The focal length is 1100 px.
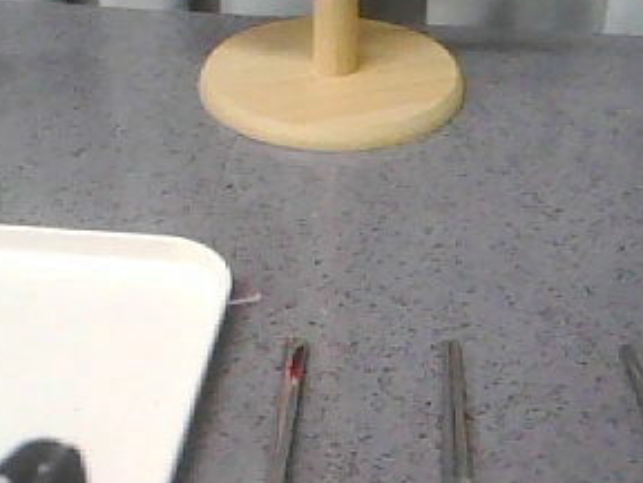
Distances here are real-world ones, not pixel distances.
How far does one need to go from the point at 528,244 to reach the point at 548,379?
0.089 m

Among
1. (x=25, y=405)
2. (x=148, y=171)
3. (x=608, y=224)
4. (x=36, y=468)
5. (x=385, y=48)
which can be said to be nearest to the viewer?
(x=36, y=468)

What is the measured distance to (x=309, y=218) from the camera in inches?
20.16

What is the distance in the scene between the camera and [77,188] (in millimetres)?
531

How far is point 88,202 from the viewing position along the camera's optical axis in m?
0.521

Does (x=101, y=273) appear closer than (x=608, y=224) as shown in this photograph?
Yes

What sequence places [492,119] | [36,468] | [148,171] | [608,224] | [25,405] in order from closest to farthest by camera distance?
[36,468], [25,405], [608,224], [148,171], [492,119]

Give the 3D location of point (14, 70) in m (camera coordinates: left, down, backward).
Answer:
(0.175, -0.098, -0.636)

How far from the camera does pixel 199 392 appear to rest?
1.364 feet

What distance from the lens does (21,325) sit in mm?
444

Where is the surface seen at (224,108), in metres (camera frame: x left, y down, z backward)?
(0.051, -0.071, -0.583)

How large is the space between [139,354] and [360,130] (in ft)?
0.621

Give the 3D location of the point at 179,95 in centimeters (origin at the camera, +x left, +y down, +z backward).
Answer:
(7.9, -8.1, -61.2)

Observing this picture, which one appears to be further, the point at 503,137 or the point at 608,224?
the point at 503,137

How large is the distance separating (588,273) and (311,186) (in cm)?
14.1

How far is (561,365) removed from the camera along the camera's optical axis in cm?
42.7

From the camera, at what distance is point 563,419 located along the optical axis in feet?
1.321

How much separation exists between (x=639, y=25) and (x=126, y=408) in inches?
17.10

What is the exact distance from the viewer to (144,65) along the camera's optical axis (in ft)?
2.103

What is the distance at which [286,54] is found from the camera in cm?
63.0

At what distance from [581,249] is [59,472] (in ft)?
1.348

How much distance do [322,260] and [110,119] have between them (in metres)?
0.169

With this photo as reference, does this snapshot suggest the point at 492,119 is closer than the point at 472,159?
No
